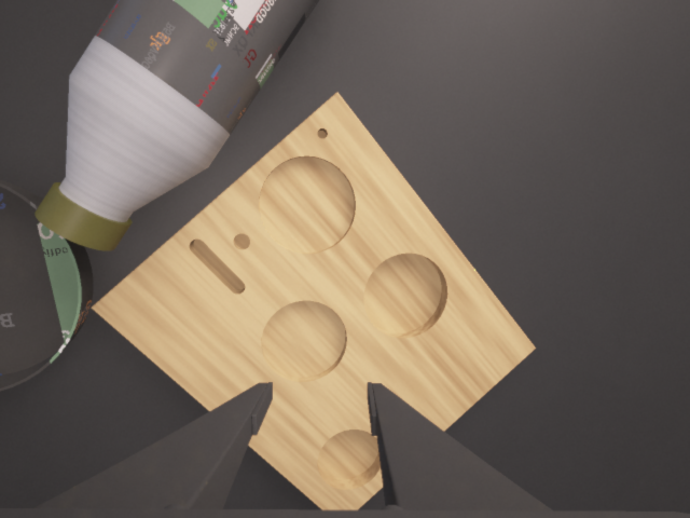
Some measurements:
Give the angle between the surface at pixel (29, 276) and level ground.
0°
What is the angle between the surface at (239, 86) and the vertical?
29°
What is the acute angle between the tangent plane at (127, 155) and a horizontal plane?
31°
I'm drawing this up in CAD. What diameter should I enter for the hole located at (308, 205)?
1.9 inches
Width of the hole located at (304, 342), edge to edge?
1.8 inches
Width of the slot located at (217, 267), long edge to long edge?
0.3 inches
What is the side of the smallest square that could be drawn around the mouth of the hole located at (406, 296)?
1.9 inches
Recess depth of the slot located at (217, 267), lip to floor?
0.4 inches
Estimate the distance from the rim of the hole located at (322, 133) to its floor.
0.2 inches
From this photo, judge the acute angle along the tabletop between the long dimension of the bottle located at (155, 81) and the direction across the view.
55°
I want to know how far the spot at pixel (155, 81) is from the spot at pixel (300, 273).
4.0 inches
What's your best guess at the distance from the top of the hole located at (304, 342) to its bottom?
0.2 inches
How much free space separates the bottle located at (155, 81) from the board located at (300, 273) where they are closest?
0.5 inches
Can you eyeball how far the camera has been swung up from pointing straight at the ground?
14°
